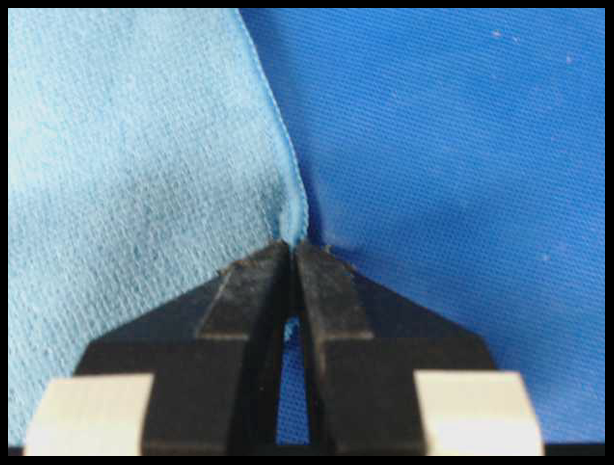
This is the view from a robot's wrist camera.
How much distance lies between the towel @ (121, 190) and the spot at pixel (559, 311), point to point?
11.6 cm
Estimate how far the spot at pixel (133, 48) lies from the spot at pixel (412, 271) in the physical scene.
9.1 cm
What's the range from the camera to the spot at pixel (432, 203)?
16.0 cm
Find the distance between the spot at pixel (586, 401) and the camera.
15.4 cm
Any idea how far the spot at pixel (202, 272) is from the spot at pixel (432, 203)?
6.2 cm
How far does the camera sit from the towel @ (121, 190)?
16.5 cm
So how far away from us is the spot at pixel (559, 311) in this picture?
15.7 cm
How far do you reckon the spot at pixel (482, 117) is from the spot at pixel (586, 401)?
7.6 cm
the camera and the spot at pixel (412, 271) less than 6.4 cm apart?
Nope
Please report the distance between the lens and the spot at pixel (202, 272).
16.4 cm
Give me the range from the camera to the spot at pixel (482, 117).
16.3 cm
